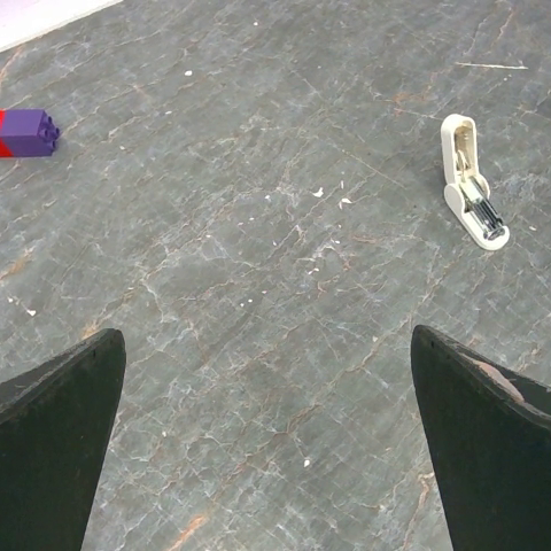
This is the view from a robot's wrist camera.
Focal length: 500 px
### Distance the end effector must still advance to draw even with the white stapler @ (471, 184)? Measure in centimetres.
Estimated 24.0 centimetres.

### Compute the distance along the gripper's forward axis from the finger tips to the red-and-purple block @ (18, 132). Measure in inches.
Roughly 12.4 inches.

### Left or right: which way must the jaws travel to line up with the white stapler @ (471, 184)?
The white stapler @ (471, 184)? right.

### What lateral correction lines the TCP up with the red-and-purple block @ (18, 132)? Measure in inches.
Roughly 9.1 inches left.

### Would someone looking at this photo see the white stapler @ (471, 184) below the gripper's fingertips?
No.

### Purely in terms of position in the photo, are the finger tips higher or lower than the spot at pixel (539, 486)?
In the photo, the finger tips appear higher than the spot at pixel (539, 486).

